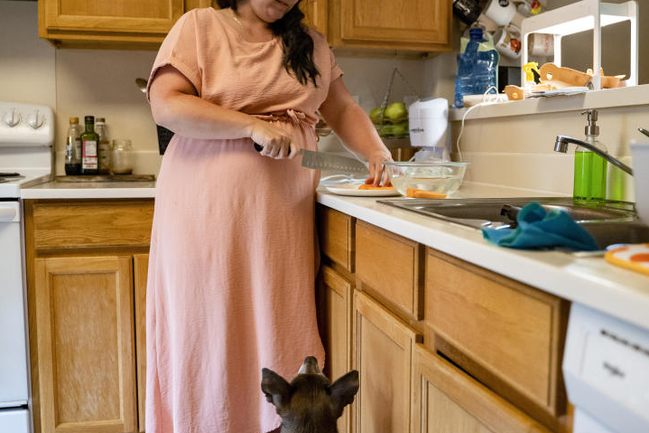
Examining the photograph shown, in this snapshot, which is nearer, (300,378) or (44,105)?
(300,378)

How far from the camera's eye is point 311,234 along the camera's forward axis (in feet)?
5.21

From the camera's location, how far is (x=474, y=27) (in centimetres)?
218

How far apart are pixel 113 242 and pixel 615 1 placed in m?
2.03

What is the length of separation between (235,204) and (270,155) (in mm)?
164

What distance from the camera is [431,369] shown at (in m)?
0.97

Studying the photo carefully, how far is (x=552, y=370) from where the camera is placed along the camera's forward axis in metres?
0.67

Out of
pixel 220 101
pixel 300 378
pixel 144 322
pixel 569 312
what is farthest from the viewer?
pixel 144 322

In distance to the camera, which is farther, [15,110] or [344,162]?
[15,110]

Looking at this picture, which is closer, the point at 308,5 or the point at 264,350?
the point at 264,350

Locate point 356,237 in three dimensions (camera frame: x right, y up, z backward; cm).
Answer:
(7, -4, -138)

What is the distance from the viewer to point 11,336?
6.33 ft

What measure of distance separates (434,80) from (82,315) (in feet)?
4.90

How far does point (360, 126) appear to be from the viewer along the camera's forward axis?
5.67 feet

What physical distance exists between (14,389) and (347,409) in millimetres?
1085

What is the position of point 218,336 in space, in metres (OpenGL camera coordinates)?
(-0.24, -0.28, -1.49)

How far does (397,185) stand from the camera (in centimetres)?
148

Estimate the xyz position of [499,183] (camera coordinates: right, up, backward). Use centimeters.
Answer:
(53, 10, -191)

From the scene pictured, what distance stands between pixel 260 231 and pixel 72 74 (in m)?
1.31

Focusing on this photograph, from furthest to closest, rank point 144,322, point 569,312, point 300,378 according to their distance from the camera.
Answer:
point 144,322, point 300,378, point 569,312

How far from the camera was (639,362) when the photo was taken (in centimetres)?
54

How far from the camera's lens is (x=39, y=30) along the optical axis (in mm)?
2075

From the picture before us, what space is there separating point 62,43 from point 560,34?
1.69 m
